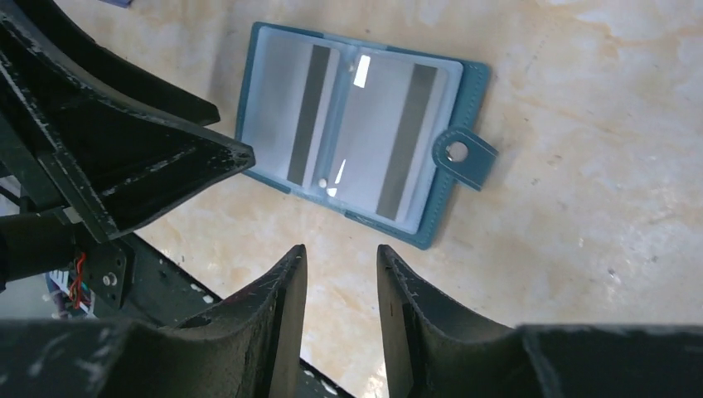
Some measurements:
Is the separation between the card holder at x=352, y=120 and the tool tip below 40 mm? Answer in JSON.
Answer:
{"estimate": false}
